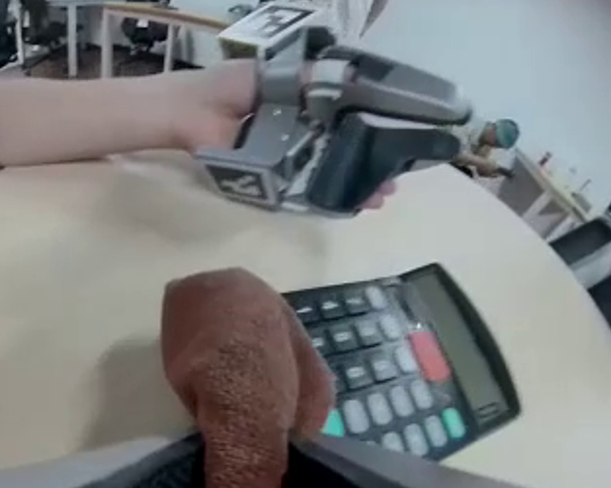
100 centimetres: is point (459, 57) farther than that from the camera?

Yes.

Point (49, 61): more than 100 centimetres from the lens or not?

Yes.

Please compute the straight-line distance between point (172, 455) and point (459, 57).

About 328.5 centimetres.

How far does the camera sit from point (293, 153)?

About 19.8 centimetres.

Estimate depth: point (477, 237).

About 42.2 centimetres.

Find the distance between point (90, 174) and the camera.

About 22.3 centimetres.

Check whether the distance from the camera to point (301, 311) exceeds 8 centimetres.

Yes.

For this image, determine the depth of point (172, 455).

About 6.7 centimetres.

